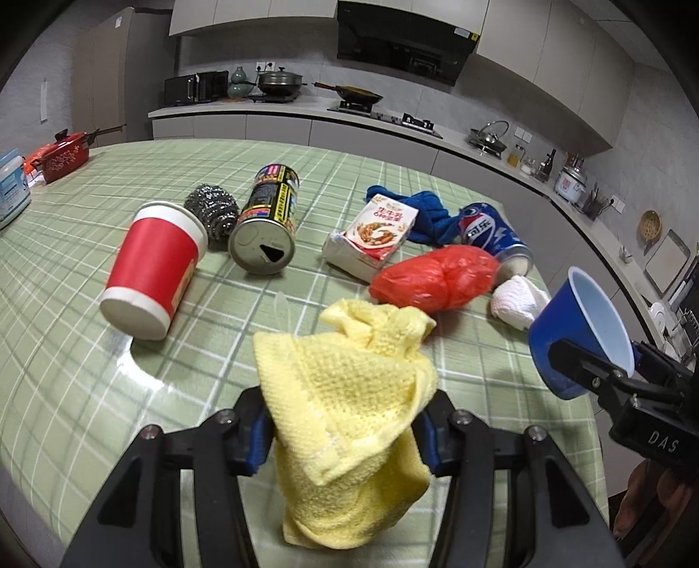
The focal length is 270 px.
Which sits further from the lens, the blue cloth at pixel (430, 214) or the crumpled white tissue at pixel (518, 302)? the blue cloth
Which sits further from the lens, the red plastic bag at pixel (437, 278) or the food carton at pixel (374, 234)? the food carton
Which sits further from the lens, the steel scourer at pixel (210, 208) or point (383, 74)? point (383, 74)
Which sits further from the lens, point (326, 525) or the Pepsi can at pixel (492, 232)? the Pepsi can at pixel (492, 232)
